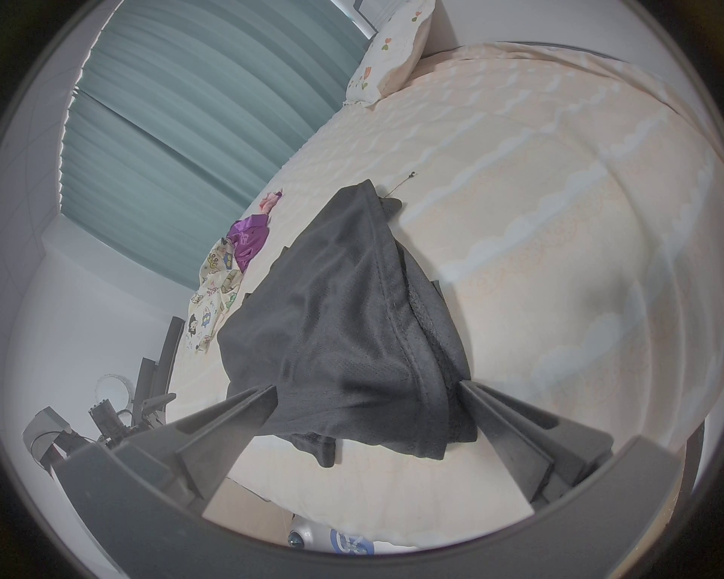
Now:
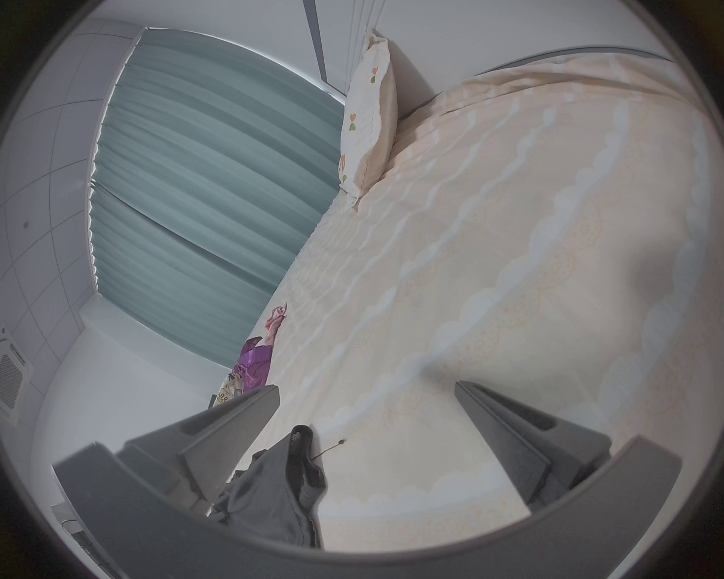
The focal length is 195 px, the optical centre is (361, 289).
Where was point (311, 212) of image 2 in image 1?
[304, 128]
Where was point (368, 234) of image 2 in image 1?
[390, 116]
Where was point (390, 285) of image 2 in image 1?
[414, 127]
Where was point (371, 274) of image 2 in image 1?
[397, 128]
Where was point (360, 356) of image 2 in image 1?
[392, 157]
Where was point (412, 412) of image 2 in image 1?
[440, 155]
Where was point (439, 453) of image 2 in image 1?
[461, 159]
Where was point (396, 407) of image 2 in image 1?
[428, 159]
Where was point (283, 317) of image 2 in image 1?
[280, 196]
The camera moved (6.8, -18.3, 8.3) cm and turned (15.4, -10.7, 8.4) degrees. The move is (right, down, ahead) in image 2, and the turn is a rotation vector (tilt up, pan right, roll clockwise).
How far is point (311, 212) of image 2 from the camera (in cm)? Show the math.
In image 1: (304, 128)
Lens distortion: too large to triangulate
Depth by eye ≈ 140.3 cm
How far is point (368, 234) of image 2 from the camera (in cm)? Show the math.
In image 1: (390, 116)
Lens distortion: too large to triangulate
Depth by eye ≈ 30.9 cm
